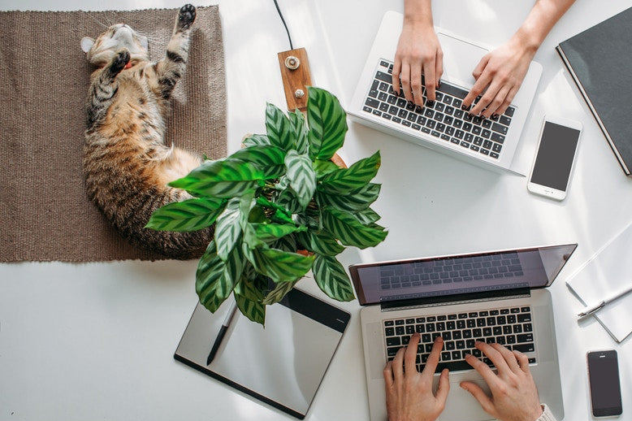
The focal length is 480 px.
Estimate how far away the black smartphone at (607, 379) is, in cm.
106.2
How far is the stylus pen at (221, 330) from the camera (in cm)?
106.3
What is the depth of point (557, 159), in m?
1.079
